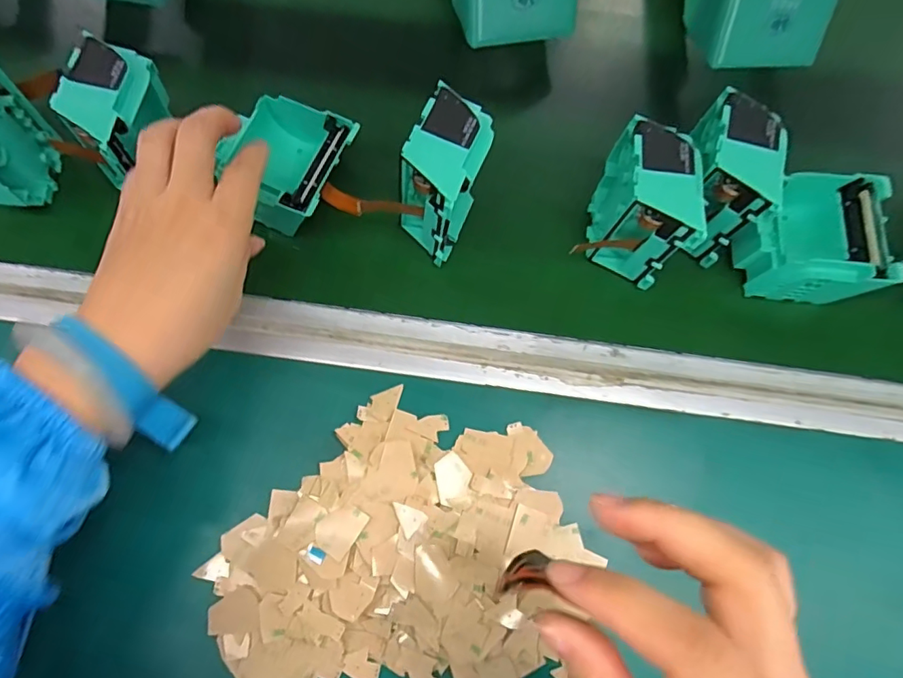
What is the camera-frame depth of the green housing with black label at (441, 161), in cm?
32.3
